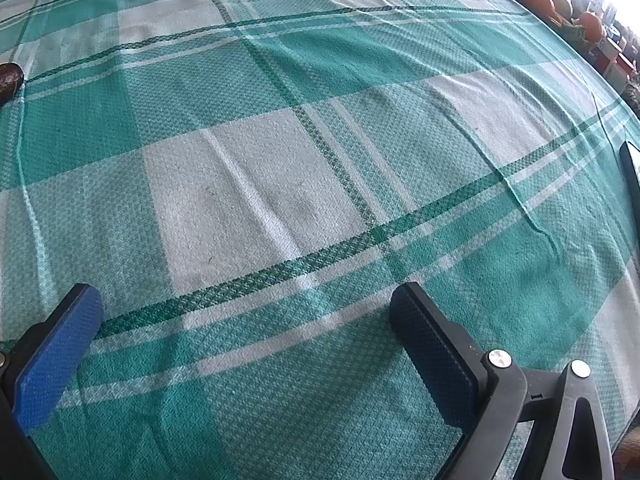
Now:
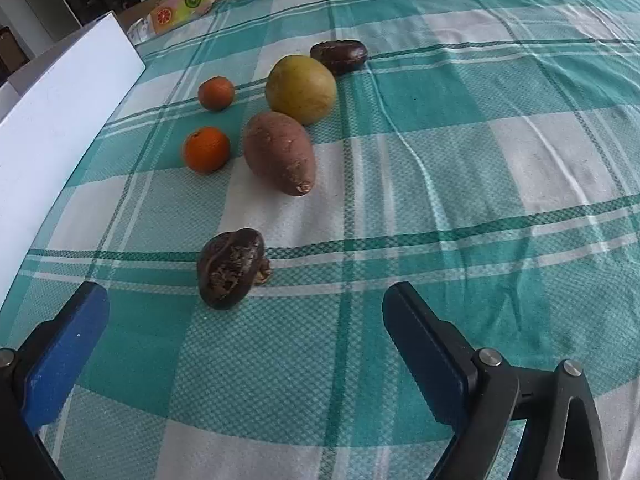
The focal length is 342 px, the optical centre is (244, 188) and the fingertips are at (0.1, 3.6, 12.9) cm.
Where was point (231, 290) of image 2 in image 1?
out of view
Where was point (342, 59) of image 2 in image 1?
out of view
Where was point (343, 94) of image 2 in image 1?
out of view
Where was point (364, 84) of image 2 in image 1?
[10, 119]
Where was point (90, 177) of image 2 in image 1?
out of view
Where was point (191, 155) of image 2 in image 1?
out of view
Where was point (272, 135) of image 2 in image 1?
out of view
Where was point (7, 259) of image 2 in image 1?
out of view
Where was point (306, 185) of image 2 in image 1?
out of view
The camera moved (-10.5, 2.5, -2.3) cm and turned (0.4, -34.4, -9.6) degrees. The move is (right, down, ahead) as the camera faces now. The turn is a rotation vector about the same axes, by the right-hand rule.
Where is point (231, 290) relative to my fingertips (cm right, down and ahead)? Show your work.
In image 1: out of view, so can't triangulate
Estimated depth: about 14.8 cm
Right of the camera: about -0.6 cm
Down from the camera: about 4.6 cm
From the fingertips = (right, down, depth) - fingertips = (-0.6, 4.6, 14.8) - (0.1, 3.6, 12.9) = (-0.7, 1.0, 1.9) cm
Between the fingers? no
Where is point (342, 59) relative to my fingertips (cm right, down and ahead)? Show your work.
In image 1: out of view, so can't triangulate
Estimated depth: about 23.9 cm
Right of the camera: about 7.5 cm
Down from the camera: about -9.8 cm
From the fingertips = (right, down, depth) - fingertips = (7.5, -9.8, 23.9) - (0.1, 3.6, 12.9) = (7.4, -13.4, 11.0) cm
Between the fingers? no
